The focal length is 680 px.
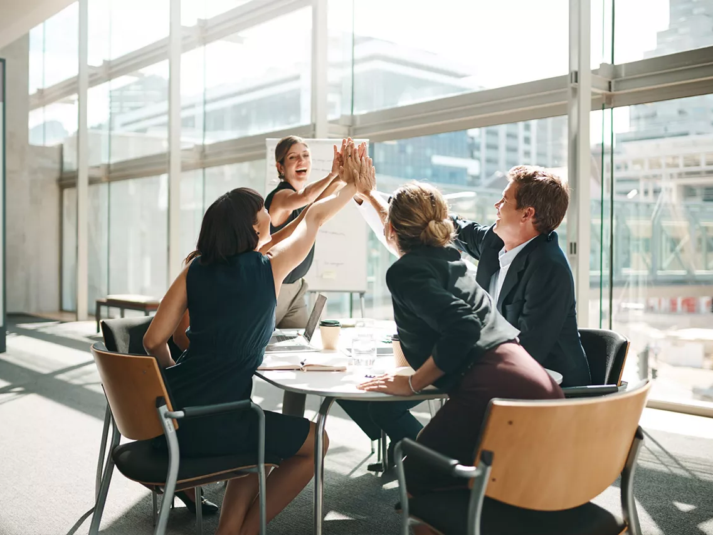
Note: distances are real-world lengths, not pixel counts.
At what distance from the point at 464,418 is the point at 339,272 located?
4040 millimetres

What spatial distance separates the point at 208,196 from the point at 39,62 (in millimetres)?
4116

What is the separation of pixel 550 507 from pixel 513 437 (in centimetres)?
23

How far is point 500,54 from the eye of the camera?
5.47 meters

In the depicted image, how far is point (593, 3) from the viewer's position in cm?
477

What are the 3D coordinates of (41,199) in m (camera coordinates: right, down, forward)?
(-4.69, -1.01, 10.26)

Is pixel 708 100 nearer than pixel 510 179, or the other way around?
pixel 510 179

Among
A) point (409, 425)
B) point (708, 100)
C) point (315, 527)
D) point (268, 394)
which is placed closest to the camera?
point (315, 527)

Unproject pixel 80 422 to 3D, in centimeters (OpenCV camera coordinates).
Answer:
(-182, 102, 455)

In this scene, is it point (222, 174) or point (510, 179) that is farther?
point (222, 174)

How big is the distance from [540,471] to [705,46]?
12.7 ft

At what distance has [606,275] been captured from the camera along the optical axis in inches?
194

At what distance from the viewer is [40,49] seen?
9.99 m

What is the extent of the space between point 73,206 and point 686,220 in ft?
27.9

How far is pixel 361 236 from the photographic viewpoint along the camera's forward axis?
5871 mm

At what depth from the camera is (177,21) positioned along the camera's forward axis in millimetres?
7898

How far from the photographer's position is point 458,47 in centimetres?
580

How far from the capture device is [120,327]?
2.72 m

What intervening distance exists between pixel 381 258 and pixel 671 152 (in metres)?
2.79

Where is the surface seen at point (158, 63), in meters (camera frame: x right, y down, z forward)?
(-2.44, -2.52, 8.48)

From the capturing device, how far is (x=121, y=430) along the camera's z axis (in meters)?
2.26

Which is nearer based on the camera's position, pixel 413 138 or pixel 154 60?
pixel 413 138

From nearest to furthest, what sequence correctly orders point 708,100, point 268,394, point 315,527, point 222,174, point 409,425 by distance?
point 315,527, point 409,425, point 708,100, point 268,394, point 222,174
